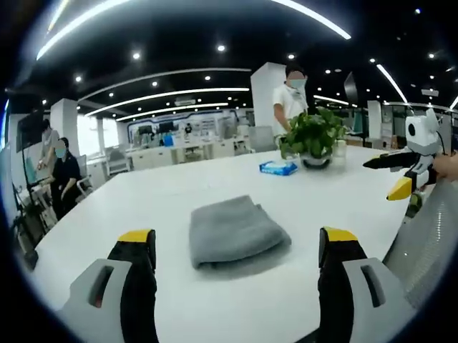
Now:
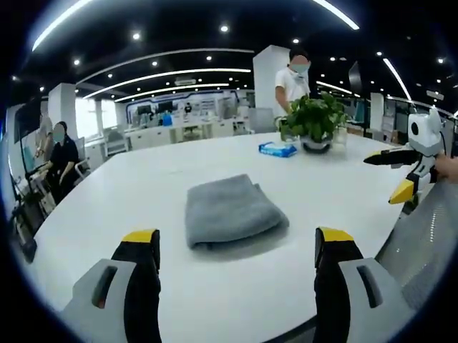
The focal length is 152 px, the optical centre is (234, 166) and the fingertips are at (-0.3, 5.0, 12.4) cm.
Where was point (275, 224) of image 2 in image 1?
[277, 242]
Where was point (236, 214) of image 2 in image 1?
[239, 233]
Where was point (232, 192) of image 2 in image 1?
[235, 213]
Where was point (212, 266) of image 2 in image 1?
[217, 284]
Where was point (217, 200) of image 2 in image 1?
[221, 221]
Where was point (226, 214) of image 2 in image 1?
[229, 234]
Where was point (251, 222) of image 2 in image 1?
[254, 241]
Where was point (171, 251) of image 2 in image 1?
[176, 270]
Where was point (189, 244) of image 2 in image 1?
[194, 264]
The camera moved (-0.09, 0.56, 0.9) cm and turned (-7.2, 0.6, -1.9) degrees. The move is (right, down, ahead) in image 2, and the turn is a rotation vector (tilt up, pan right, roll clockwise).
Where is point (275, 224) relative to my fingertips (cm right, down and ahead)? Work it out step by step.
In image 1: (277, 242)
Lens distortion: too large to triangulate
Estimated depth ≈ 23.5 cm
Right of the camera ≈ 6.9 cm
Down from the camera ≈ 9.6 cm
Offset = (right, down, depth) - fingertips = (6.9, 9.6, 23.5) - (-0.3, 5.0, 12.4) = (7.2, 4.6, 11.1) cm
Between the fingers? no
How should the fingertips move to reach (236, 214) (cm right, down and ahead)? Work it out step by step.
In image 1: (239, 233)
Lens distortion: small
Without the rotation = (239, 233) rotated by (7.2, -0.6, 1.9) degrees = (235, 211)
Parallax in y = 211 - 214 = -3 px, too small to triangulate
Estimated depth ≈ 26.0 cm
Right of the camera ≈ 0.3 cm
Down from the camera ≈ 8.4 cm
Offset = (right, down, depth) - fingertips = (0.3, 8.4, 26.0) - (-0.3, 5.0, 12.4) = (0.6, 3.4, 13.6) cm
Between the fingers? no
